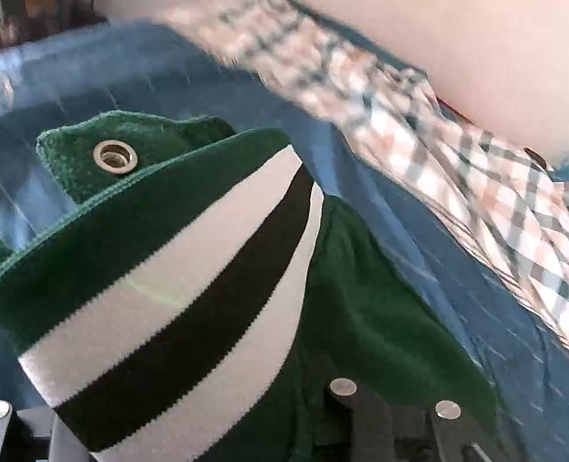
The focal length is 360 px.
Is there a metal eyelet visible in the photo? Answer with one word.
Yes

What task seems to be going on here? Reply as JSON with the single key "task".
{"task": "handling a piece of fabric"}

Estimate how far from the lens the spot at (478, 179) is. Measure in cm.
Around 61.7 centimeters.

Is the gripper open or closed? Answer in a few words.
Unclear, fabric hides it

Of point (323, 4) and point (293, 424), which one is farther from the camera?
Probably point (323, 4).

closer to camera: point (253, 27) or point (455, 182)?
I'd say point (455, 182).

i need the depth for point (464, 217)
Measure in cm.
About 54.0 centimeters from the camera.

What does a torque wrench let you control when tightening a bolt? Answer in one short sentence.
It lets you control how much turning force is applied to the bolt.

